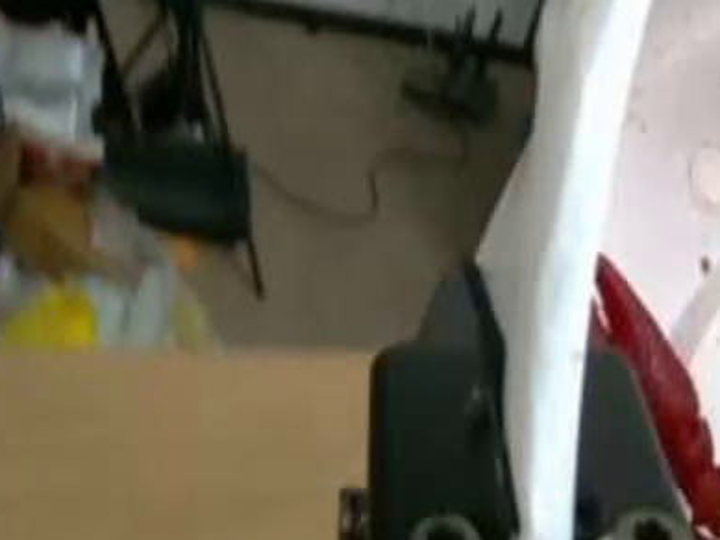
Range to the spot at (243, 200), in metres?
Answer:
Roughly 1.809 metres.
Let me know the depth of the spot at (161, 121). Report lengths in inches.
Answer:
81.1 inches from the camera.
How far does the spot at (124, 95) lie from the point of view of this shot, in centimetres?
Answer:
Around 211.3 centimetres.
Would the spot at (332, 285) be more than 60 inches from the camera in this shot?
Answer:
Yes
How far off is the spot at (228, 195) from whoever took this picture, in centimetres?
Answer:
The spot at (228, 195) sits about 178.4 centimetres away.
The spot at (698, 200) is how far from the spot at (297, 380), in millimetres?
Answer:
My estimate is 458 millimetres.
